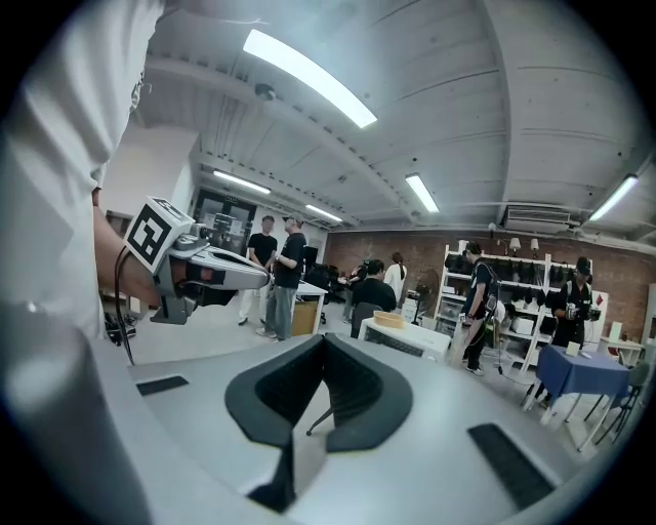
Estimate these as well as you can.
<question>Along the viewing direction, how far away is the beige tray at (387, 320) (metres)? Return JSON.</question>
<answer>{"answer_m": 0.75}</answer>
<question>Find the real distance, not the image one, between the beige tray at (387, 320) and the toaster oven at (407, 339). (in metres) Return JSON.</question>
<answer>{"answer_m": 0.15}</answer>
<question>How far off is the toaster oven at (407, 339) from whoever took this picture (metres)? Return JSON.</question>
<answer>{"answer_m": 0.62}</answer>
<question>What is the true 3D distance from point (465, 208) to point (421, 256) (metres)? Return JSON.</question>
<answer>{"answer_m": 1.58}</answer>
<question>What is the Euclidean distance between point (268, 143) and point (240, 163) (metres)? Return JSON.</question>
<answer>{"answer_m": 1.10}</answer>
<question>Could you work out the distance between point (233, 338) and point (374, 186) (metres)? Return JSON.</question>
<answer>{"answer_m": 3.42}</answer>
<question>How do point (421, 256) and point (240, 163) compare, which is closer to the camera? Return JSON.</question>
<answer>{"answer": "point (240, 163)"}</answer>
<question>How do point (465, 208) and point (429, 263) compare, which is closer to the camera? Return JSON.</question>
<answer>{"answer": "point (465, 208)"}</answer>
